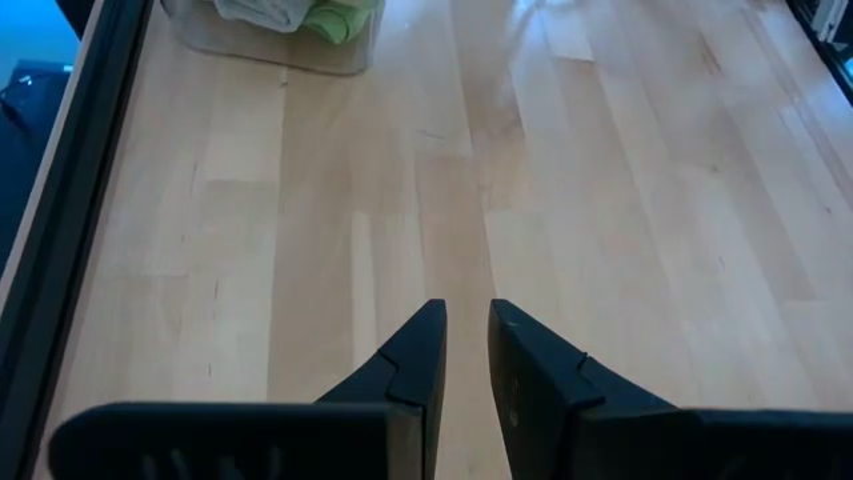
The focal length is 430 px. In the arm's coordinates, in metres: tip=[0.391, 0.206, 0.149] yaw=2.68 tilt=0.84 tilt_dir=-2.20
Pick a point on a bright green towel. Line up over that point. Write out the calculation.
Bright green towel: at (336, 19)
Spot straight below the gripper: (399, 400)
Error right in the picture ≈ -0.061 m
Error up in the picture ≈ 0.264 m
Picture right, in the arm's axes = (cos(yaw), sin(yaw)) = (cos(2.68), sin(2.68)) = (-0.895, 0.445)
Picture up, in the arm's axes = (-sin(yaw), cos(yaw)) = (-0.445, -0.895)
Move = error right × picture right + error up × picture up = -0.061 × (-0.895, 0.445) + 0.264 × (-0.445, -0.895) = (-0.063, -0.263) m
Target = tip + move = (0.391, 0.206) + (-0.063, -0.263) = (0.328, -0.057) m
Distance to move = √((-0.063)² + (-0.263)²) = 0.270 m
Already lined up (within 0.02 m)? 0.270 ≥ 0.02, so no
